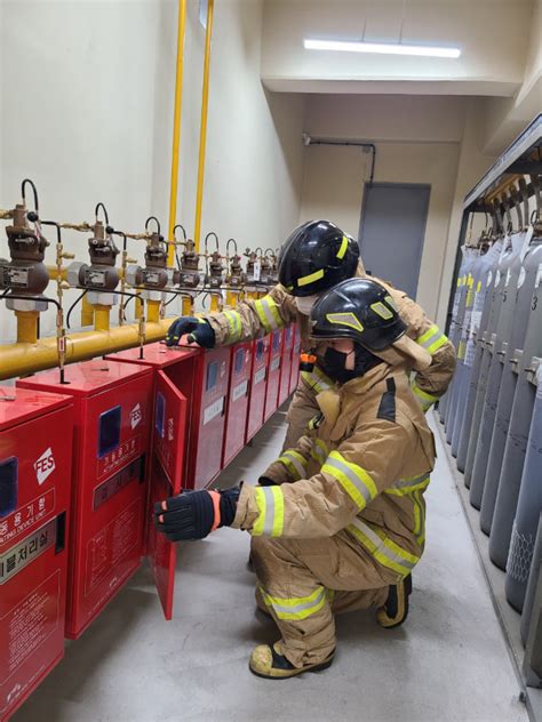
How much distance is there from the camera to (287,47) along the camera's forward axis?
429 cm

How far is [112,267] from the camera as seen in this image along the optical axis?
4.96ft

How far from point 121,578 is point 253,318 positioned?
45.0 inches

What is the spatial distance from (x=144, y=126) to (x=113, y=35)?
15.8 inches

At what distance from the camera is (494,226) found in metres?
3.83

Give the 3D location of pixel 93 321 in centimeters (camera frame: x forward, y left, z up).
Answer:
(192, 70, 15)

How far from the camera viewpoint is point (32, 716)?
4.13 ft

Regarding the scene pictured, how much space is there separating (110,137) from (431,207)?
5020 millimetres

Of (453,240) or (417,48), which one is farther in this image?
(453,240)

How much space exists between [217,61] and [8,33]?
2013 millimetres

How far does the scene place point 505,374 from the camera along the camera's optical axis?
2.24m

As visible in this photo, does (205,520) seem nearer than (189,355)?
Yes

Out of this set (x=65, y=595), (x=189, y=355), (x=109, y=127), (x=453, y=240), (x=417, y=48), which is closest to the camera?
(x=65, y=595)

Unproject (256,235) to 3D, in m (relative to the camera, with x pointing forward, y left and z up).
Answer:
(4.52, 0.13, 1.16)

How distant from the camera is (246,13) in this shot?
12.3ft

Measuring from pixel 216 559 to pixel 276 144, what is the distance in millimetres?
4146

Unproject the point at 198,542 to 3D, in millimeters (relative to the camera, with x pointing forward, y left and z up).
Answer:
(2146, 319, -797)

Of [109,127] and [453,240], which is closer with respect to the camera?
[109,127]

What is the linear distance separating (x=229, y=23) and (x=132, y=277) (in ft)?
8.33

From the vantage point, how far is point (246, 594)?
6.03 feet

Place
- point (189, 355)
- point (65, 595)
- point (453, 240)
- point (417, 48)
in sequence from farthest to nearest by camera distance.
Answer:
1. point (453, 240)
2. point (417, 48)
3. point (189, 355)
4. point (65, 595)

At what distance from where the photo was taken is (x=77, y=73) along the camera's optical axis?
6.00ft

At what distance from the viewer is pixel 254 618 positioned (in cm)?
171
